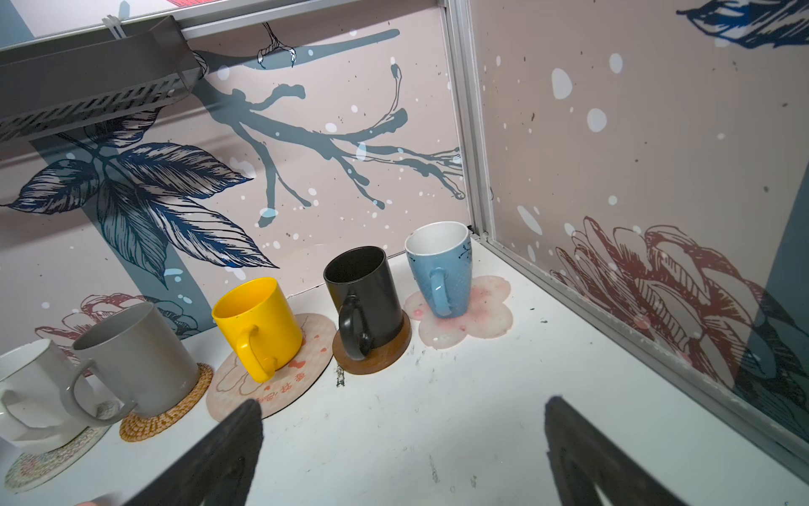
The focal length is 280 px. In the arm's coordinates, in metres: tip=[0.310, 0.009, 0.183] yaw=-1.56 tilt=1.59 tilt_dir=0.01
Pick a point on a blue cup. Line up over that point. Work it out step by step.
Blue cup: pixel (437, 271)
Spot straight below the gripper: below the picture
Error right in the picture ≈ 0.025 m
Error up in the picture ≈ 0.217 m
Picture right, in the arm's axes = (cos(yaw), sin(yaw)) = (cos(-1.56), sin(-1.56)) = (0.011, -1.000)
Picture up, in the arm's axes = (-sin(yaw), cos(yaw)) = (1.000, 0.011)
Move = error right · picture right + error up · picture up = 0.025 · (0.011, -1.000) + 0.217 · (1.000, 0.011) = (0.217, -0.023) m
Goal = tip + move = (0.310, 0.009) + (0.217, -0.023) = (0.527, -0.014) m
Distance to move = √(0.217² + (-0.023)²) = 0.218 m
Lined up before the move (within 0.02 m)? 0.218 ≥ 0.02, so no
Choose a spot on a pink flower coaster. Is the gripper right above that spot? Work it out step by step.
Pink flower coaster: pixel (486, 319)
Spot straight below the gripper: below the picture
Error right in the picture ≈ 0.075 m
Error up in the picture ≈ 0.227 m
Picture right, in the arm's axes = (cos(yaw), sin(yaw)) = (cos(-1.56), sin(-1.56)) = (0.011, -1.000)
Picture up, in the arm's axes = (-sin(yaw), cos(yaw)) = (1.000, 0.011)
Move = error right · picture right + error up · picture up = 0.075 · (0.011, -1.000) + 0.227 · (1.000, 0.011) = (0.228, -0.073) m
Goal = tip + move = (0.310, 0.009) + (0.228, -0.073) = (0.538, -0.064) m
Distance to move = √(0.228² + (-0.073)²) = 0.239 m
Lined up (within 0.02 m)? 0.239 ≥ 0.02, so no
